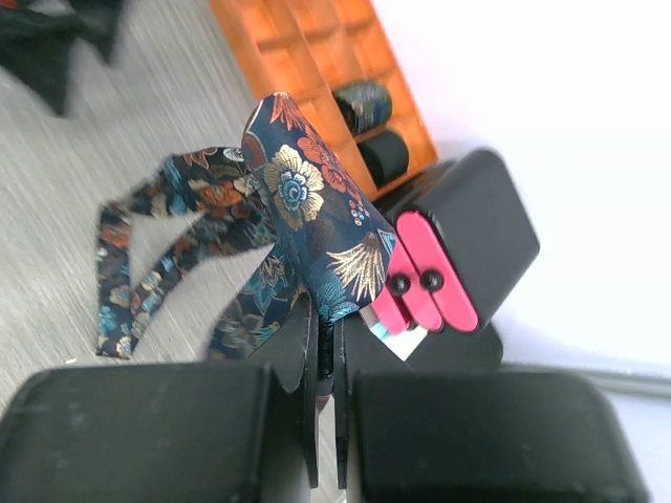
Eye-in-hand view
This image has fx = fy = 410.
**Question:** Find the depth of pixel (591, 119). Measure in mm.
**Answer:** about 520 millimeters

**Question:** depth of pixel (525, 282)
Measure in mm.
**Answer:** about 701 millimeters

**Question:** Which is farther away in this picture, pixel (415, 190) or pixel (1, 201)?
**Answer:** pixel (415, 190)

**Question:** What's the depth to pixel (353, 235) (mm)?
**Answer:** about 115 millimeters

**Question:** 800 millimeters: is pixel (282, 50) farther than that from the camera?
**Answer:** no

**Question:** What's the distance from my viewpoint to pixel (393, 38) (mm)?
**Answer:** about 681 millimeters

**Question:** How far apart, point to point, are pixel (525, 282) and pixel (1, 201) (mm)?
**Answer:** about 725 millimeters

